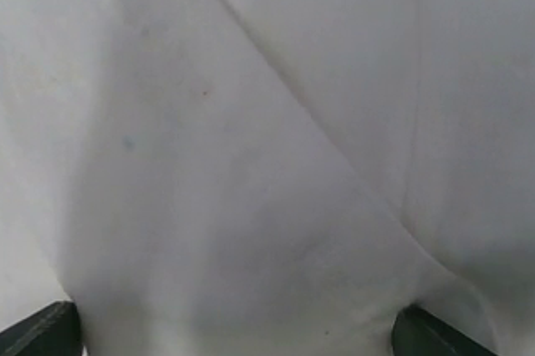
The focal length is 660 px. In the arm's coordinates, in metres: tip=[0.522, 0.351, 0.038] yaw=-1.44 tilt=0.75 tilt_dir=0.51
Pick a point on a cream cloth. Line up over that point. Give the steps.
Cream cloth: pixel (244, 206)
Going straight down, the gripper lands at: (234, 317)
Error right in the picture ≈ 0.004 m
Error up in the picture ≈ 0.027 m
Picture right, in the arm's axes = (cos(yaw), sin(yaw)) = (cos(-1.44), sin(-1.44)) = (0.130, -0.991)
Picture up, in the arm's axes = (-sin(yaw), cos(yaw)) = (0.991, 0.130)
Move = error right · picture right + error up · picture up = 0.004 · (0.130, -0.991) + 0.027 · (0.991, 0.130) = (0.027, 0.000) m
Goal = tip + move = (0.522, 0.351) + (0.027, 0.000) = (0.549, 0.351) m
Length of the move = √(0.027² + 0.000²) = 0.027 m
Lined up before the move (within 0.02 m)? 0.027 ≥ 0.02, so no
